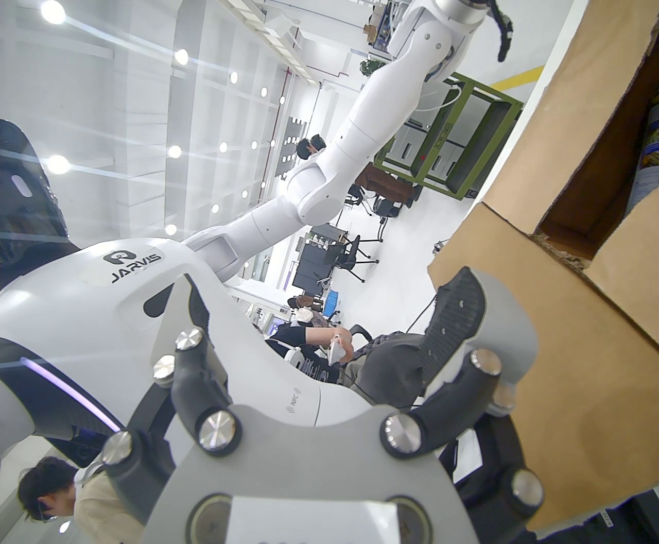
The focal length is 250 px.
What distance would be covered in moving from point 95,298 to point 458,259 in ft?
1.408

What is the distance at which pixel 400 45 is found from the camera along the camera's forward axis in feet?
1.068

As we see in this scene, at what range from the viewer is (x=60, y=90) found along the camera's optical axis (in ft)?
7.723

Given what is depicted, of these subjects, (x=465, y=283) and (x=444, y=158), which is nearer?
(x=465, y=283)

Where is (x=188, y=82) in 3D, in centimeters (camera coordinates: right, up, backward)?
(-200.9, 294.5, -372.9)

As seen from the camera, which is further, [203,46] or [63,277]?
[203,46]

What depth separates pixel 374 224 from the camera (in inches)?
165.96

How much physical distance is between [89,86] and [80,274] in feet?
12.736

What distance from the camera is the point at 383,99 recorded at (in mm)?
334

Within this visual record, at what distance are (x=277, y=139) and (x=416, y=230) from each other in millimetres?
4906

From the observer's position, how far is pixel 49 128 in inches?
95.62

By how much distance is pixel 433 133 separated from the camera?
1546mm

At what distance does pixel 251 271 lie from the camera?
5.734m

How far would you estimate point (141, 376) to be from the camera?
25.9cm

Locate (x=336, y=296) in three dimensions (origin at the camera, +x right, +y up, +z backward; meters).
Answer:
(0.392, -0.595, -4.913)

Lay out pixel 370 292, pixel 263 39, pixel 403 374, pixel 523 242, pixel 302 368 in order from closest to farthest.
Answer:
pixel 523 242 < pixel 403 374 < pixel 302 368 < pixel 370 292 < pixel 263 39

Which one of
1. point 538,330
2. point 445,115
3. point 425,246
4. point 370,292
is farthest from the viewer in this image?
point 370,292

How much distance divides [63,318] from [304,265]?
4.411m

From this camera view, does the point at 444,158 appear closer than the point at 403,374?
No

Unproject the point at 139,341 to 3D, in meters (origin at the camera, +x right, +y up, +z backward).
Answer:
(-0.192, -0.080, -0.265)

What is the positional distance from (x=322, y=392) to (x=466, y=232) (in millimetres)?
319

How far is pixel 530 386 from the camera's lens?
15.8 cm

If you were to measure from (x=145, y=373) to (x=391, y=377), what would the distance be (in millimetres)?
709
